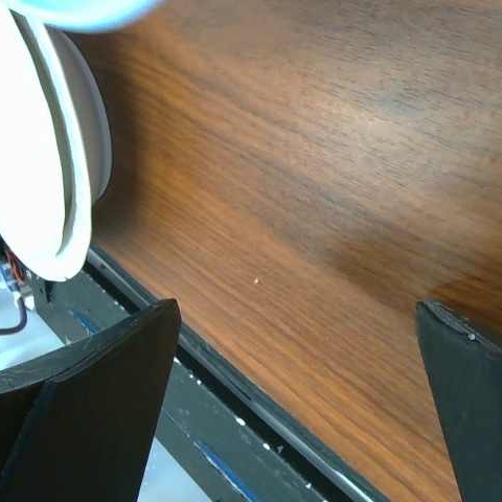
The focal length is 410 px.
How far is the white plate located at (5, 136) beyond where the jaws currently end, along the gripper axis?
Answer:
15.3 centimeters
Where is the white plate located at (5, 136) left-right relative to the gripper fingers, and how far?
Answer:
19.5 centimeters to the left
